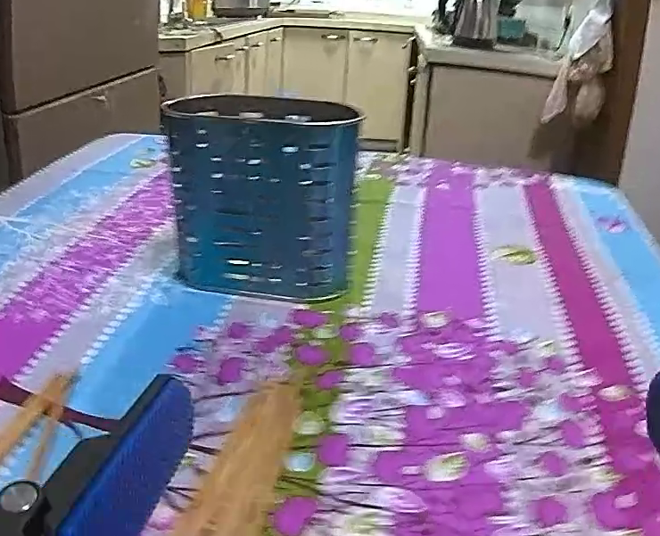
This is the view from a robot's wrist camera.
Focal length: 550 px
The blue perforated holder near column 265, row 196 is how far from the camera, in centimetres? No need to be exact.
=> 39 centimetres
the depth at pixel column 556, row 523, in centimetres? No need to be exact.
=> 24 centimetres
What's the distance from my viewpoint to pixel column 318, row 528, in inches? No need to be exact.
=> 10 inches
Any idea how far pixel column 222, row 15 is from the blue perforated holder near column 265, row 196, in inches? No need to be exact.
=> 113 inches
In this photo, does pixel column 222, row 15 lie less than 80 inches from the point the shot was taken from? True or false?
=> False
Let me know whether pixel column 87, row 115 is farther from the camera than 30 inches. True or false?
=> True
